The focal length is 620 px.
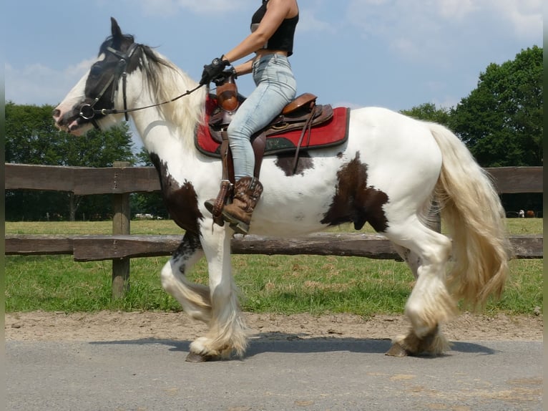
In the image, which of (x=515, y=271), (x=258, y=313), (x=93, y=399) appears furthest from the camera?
(x=515, y=271)

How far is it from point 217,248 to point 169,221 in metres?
30.1

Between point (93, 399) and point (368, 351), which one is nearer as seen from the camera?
point (93, 399)

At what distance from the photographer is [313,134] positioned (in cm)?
493

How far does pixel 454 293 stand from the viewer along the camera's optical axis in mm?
5113

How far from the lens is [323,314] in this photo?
6980mm

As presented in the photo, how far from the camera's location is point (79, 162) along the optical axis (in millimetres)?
48125

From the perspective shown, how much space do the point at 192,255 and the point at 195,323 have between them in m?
1.55

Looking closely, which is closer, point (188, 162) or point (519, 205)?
point (188, 162)

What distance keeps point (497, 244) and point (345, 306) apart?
2.55 metres

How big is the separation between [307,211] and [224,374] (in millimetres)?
1408

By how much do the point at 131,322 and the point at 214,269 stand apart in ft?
7.14

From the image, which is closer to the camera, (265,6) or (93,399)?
(93,399)

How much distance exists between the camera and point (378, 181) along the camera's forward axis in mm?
4891

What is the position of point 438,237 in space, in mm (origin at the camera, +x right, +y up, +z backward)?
(1296, -250, -4852)

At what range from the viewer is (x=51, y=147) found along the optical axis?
156ft

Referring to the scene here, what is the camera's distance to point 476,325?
6516 mm

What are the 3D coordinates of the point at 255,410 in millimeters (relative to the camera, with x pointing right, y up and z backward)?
(-109, -1175, -3539)

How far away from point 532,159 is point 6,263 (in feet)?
156

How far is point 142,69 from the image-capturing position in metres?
5.37

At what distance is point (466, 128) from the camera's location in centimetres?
5750

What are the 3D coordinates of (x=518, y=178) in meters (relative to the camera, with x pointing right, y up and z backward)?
(2.85, 0.31, -7.20)

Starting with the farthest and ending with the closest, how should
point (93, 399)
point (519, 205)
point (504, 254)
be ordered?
point (519, 205), point (504, 254), point (93, 399)
